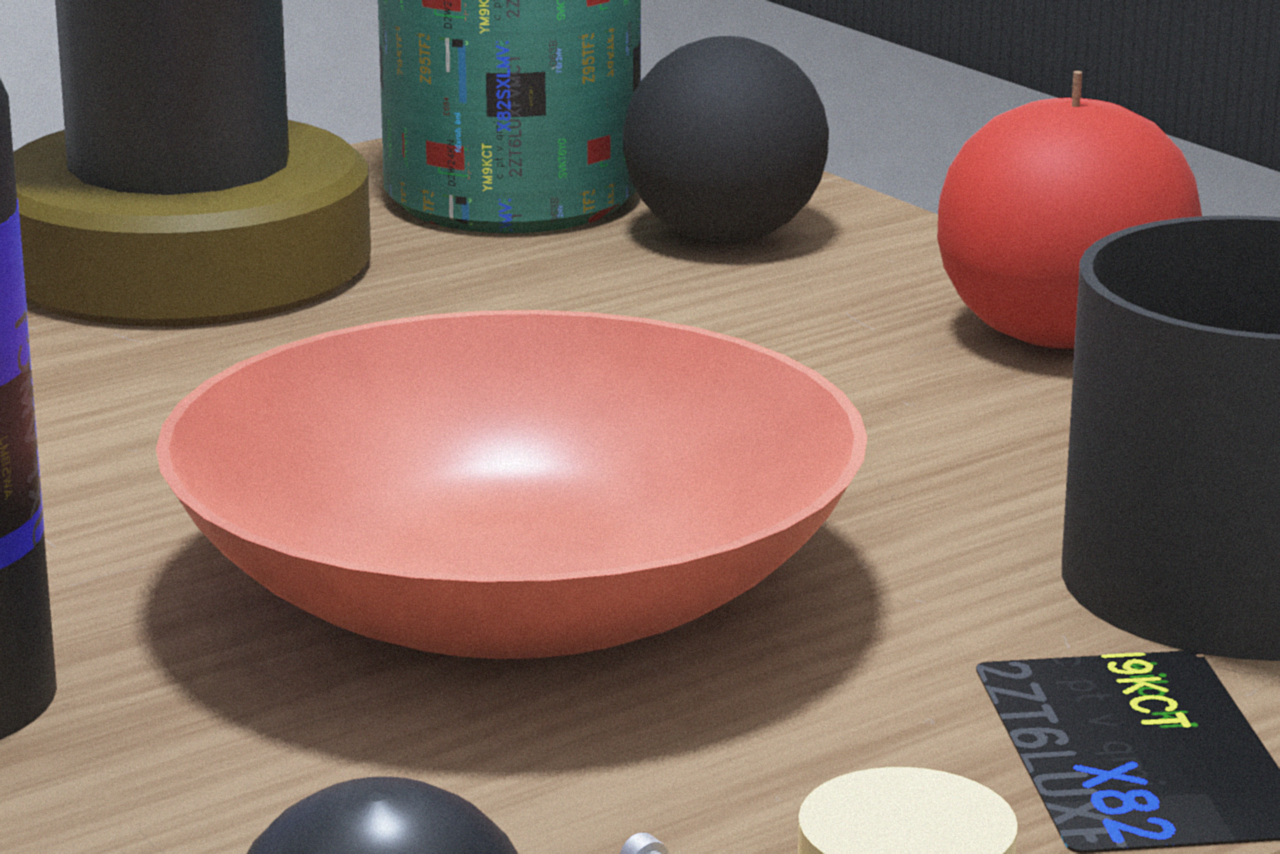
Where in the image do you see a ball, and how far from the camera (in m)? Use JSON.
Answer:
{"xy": [726, 139], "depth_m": 0.925}

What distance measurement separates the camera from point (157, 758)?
643 millimetres

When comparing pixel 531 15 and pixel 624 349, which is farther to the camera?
pixel 531 15

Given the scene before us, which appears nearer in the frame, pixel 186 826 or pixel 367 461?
pixel 186 826

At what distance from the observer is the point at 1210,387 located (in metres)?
0.666

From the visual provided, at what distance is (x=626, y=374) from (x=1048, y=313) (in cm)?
14.0

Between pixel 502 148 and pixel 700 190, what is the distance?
0.070m

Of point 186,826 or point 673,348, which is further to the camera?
point 673,348

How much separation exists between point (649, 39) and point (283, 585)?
3993 mm

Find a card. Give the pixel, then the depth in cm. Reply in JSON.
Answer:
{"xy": [1137, 750], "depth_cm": 64.5}

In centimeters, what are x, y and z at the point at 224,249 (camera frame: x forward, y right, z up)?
(88.3, -12.4, 5.3)

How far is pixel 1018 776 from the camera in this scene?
63.6 centimetres

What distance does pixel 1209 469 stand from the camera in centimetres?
67.3

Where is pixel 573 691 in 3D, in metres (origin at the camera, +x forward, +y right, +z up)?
(0.672, -0.015, -0.060)

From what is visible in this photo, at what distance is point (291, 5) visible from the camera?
4793 millimetres

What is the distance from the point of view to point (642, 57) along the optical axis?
450.1 centimetres

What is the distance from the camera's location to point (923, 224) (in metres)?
0.984

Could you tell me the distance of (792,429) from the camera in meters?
0.741

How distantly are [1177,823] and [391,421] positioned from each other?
9.80 inches
